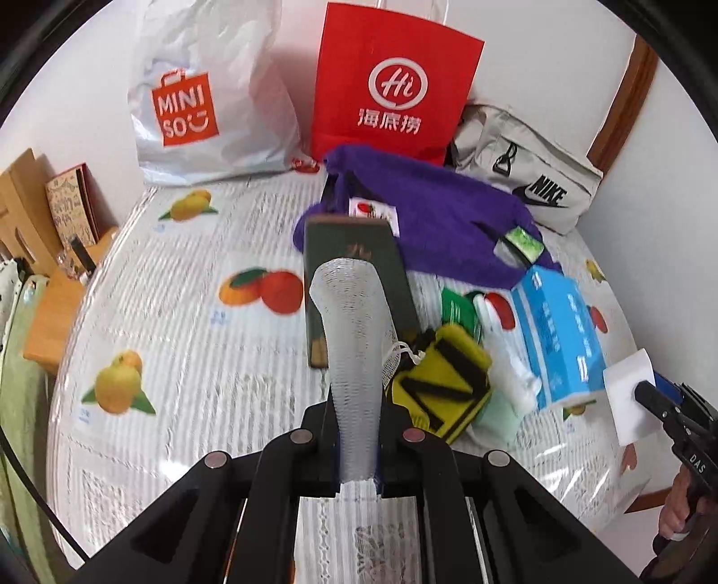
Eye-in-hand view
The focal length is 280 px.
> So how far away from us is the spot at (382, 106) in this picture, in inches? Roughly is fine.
12
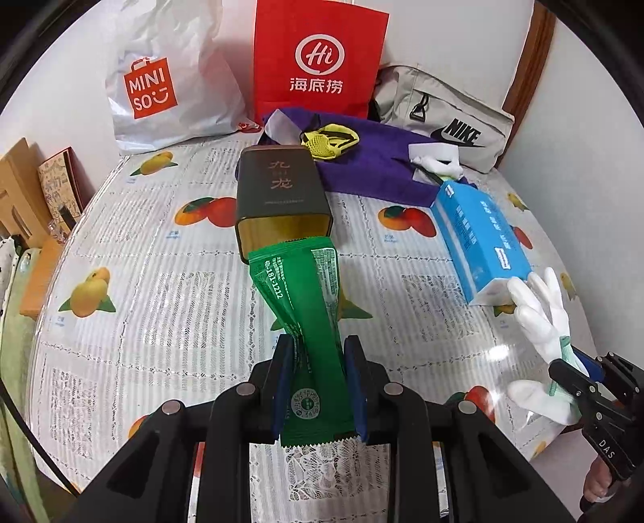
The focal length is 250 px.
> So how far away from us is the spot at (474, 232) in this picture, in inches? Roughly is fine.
9
